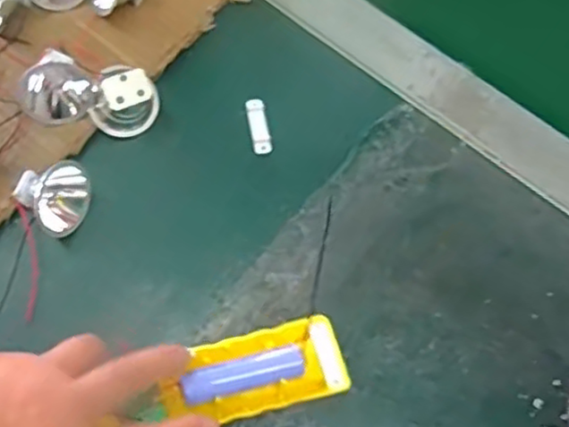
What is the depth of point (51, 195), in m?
0.369
